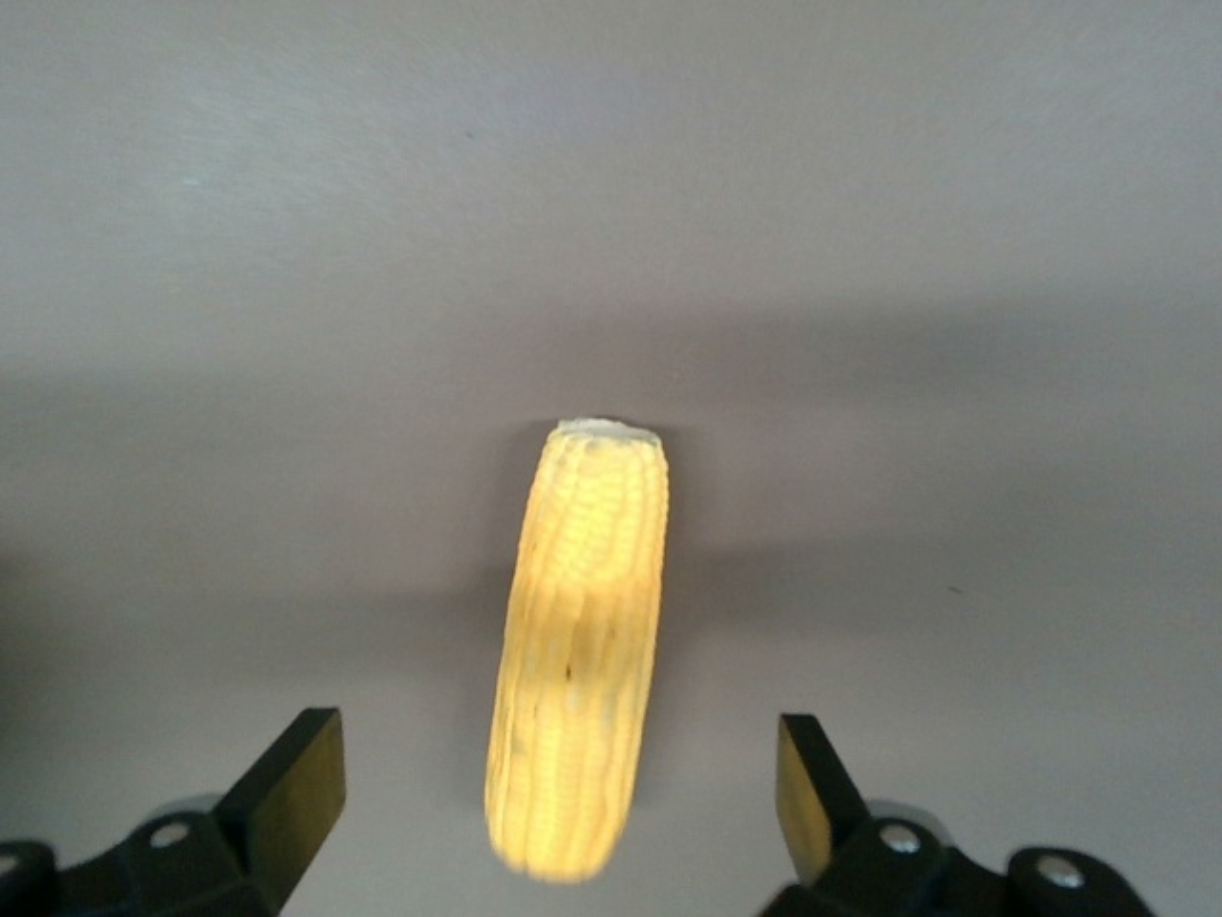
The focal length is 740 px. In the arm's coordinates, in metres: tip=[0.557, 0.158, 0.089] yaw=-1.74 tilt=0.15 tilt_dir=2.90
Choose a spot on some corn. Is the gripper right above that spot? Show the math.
Corn: at (575, 677)
Spot straight below the gripper: (578, 624)
Gap right in the image ≈ -0.001 m
Gap up in the image ≈ -0.016 m
Image right, in the arm's axes = (cos(yaw), sin(yaw)) = (cos(-1.74), sin(-1.74)) = (-0.168, -0.986)
Image up, in the arm's axes = (-sin(yaw), cos(yaw)) = (0.986, -0.168)
Move = gap right × image right + gap up × image up = -0.001 × (-0.168, -0.986) + (-0.016) × (0.986, -0.168) = (-0.016, 0.004) m
New position = tip + move = (0.557, 0.158) + (-0.016, 0.004) = (0.541, 0.162) m
Distance to move = √((-0.016)² + 0.004²) = 0.016 m
Lined up (within 0.02 m)? 0.016 < 0.02, so yes
